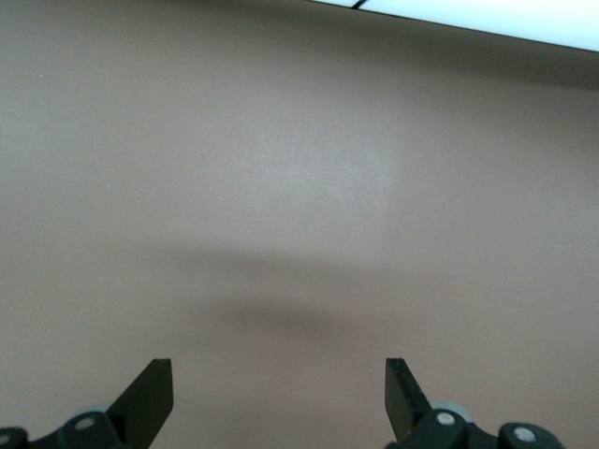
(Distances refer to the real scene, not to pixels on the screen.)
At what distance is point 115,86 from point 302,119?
255 millimetres

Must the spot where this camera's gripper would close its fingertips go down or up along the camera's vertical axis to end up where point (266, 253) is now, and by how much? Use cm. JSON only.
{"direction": "up", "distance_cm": 2.7}

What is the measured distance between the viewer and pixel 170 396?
0.148m

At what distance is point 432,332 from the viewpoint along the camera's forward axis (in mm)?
511

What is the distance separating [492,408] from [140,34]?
71.5 centimetres

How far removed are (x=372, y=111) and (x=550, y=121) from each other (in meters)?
0.248

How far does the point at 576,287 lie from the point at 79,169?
28.02 inches

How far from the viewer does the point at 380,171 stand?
496 mm

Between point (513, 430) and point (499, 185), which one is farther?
point (499, 185)

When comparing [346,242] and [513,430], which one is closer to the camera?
[513,430]

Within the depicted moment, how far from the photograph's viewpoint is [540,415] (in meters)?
0.521

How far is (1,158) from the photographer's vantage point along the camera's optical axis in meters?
0.487

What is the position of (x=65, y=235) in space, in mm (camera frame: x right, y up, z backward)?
(-326, -9, -494)

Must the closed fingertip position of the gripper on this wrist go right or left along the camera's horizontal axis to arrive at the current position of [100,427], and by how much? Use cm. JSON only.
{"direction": "left", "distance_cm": 4.7}

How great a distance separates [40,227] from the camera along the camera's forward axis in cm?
49.3

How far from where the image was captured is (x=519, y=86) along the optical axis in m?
0.491

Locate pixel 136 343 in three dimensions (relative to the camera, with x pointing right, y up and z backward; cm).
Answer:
(-23.3, -16.2, -50.5)

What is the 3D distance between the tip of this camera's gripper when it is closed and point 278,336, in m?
0.355

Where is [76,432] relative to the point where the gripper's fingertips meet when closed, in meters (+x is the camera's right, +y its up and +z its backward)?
(-0.052, 0.006, 0.065)

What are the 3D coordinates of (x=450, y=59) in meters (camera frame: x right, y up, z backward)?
(0.201, 0.229, -0.487)

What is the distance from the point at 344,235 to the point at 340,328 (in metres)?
0.132

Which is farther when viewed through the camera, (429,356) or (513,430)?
(429,356)

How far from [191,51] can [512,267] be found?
0.532 metres

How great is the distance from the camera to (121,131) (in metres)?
0.487

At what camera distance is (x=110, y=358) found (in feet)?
1.660
